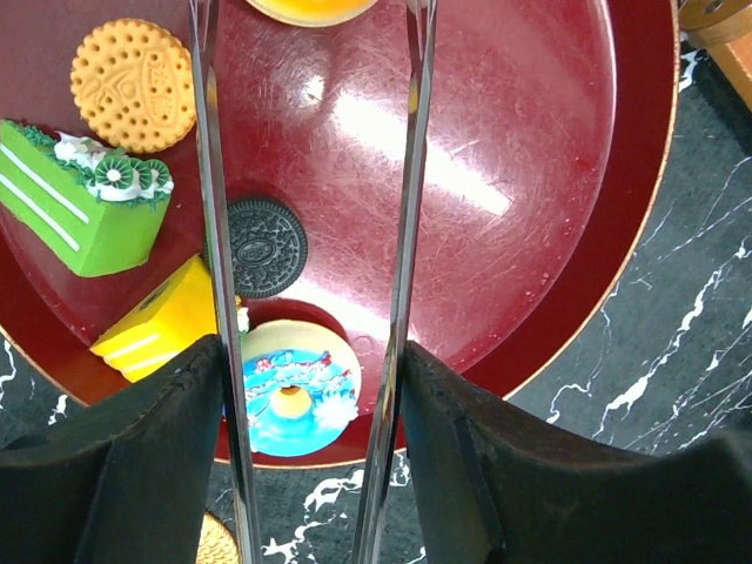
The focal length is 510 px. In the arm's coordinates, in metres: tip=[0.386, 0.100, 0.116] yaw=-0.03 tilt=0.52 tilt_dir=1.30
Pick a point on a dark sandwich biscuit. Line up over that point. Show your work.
Dark sandwich biscuit: pixel (266, 243)
Spot straight below the gripper: (287, 259)
Error right in the image ≈ -0.009 m
Error up in the image ≈ 0.008 m
Image right, in the arm's axes = (cos(yaw), sin(yaw)) = (cos(-0.03), sin(-0.03)) = (1.000, -0.030)
Image up, in the arm's axes = (-sin(yaw), cos(yaw)) = (0.030, 1.000)
Move = error right * image right + error up * image up = -0.009 * (1.000, -0.030) + 0.008 * (0.030, 1.000) = (-0.009, 0.008) m
Goal = tip + move = (0.386, 0.100) + (-0.009, 0.008) = (0.377, 0.108) m
Distance to move = sqrt((-0.009)^2 + 0.008^2) = 0.012 m
Lined up to begin with (within 0.02 m)? 0.012 < 0.02, so yes
